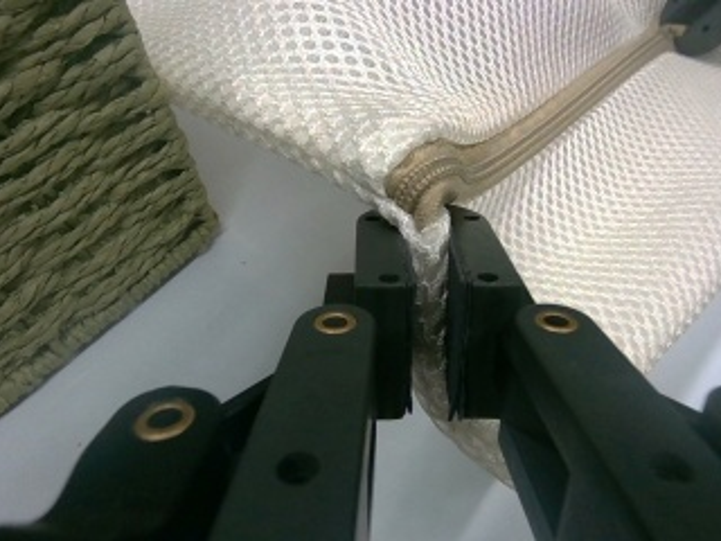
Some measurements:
Which object has the greater depth, the spot at pixel column 309, row 298 or the spot at pixel column 571, row 379? The spot at pixel column 309, row 298.
Tell me which of the spot at pixel column 206, row 170 and the spot at pixel column 242, row 339 is more distant from the lens. The spot at pixel column 206, row 170.
Which of the spot at pixel column 210, row 366 and the spot at pixel column 607, row 321 is at the front, depth-wise? The spot at pixel column 607, row 321.
what's the real distance the spot at pixel column 309, row 298 to the spot at pixel column 210, row 366
Roughly is fine. 36 millimetres.
Report the point-to-point distance between the spot at pixel column 571, row 379 and the spot at pixel column 28, row 499. Roughly is fine. 139 millimetres.
So how far away from us is the spot at pixel column 28, row 499 in this picture? Roughly is fine. 129 millimetres.
